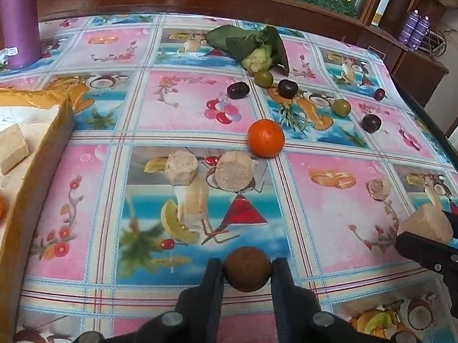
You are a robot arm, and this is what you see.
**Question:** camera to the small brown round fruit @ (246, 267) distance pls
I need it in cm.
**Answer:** About 11.2 cm.

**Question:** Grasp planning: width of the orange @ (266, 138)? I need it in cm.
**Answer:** About 3.3 cm.

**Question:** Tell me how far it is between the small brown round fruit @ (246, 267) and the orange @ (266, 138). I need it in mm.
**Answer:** About 149 mm.

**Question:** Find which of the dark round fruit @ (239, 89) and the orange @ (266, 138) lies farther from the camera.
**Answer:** The dark round fruit.

